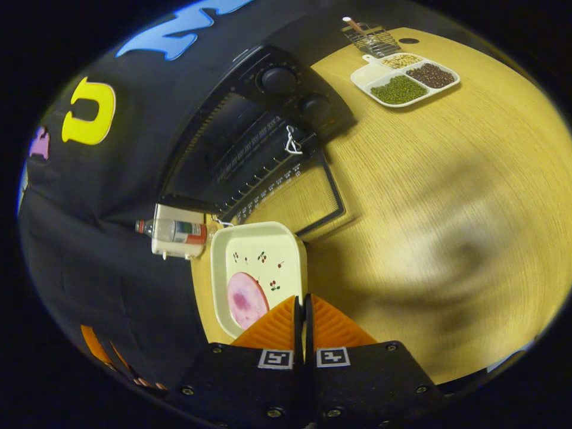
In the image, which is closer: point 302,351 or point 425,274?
point 302,351

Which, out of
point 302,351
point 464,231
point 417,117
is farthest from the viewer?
point 417,117

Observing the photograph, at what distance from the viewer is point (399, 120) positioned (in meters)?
0.188

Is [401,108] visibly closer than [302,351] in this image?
No

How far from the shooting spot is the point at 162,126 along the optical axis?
1.483ft

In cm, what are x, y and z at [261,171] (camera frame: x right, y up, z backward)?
(-3.6, 6.9, -26.5)

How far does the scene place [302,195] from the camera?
0.281 metres

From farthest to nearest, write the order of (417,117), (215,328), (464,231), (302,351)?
(215,328) > (417,117) > (464,231) > (302,351)

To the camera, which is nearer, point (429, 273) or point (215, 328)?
point (429, 273)

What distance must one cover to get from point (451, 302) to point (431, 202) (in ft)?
0.397

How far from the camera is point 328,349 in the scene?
2.49 inches

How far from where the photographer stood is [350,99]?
0.252m

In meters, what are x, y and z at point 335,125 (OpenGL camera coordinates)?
(0.066, 0.142, -0.234)

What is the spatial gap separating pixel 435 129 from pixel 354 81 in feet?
0.559

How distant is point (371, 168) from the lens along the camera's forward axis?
8.41 inches

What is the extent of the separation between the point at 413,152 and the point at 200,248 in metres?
0.571

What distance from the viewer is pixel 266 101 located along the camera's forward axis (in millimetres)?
180

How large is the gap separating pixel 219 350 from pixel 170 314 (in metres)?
1.145

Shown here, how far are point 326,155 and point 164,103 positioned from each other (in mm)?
518

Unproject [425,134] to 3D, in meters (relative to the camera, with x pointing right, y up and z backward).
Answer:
(0.162, 0.110, -0.162)

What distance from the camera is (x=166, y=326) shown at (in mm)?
745

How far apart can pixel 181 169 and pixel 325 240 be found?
0.249 meters

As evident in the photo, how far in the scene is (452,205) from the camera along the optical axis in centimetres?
13.5
